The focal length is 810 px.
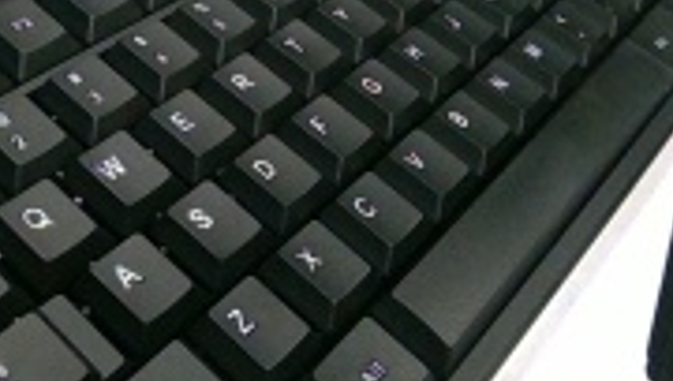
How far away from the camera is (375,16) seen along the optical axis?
20.2 centimetres

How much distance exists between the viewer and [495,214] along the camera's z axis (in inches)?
6.92

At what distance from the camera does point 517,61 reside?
21.2 centimetres

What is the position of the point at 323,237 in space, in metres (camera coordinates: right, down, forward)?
(-0.003, 0.009, 0.155)

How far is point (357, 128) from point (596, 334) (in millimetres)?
67

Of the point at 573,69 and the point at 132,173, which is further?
the point at 573,69

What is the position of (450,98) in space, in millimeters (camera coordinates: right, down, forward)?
(26, -22, 201)

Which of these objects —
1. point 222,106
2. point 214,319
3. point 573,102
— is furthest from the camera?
point 573,102

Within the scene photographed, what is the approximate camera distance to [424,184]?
0.173 m

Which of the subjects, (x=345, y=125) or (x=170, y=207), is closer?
(x=170, y=207)

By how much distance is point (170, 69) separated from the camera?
0.168 m

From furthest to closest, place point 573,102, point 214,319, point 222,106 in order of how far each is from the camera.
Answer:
point 573,102, point 222,106, point 214,319

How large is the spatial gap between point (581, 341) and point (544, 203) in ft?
0.098

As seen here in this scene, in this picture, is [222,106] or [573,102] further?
[573,102]

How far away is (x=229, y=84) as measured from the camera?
0.564 ft

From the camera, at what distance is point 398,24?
0.208m

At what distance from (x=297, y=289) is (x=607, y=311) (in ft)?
0.256

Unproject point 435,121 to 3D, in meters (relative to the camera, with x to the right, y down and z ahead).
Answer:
(0.021, -0.015, 0.187)

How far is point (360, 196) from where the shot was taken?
165mm

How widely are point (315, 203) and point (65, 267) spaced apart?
2.10 inches

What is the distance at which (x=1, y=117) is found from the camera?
0.146m

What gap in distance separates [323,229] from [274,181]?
0.014 m
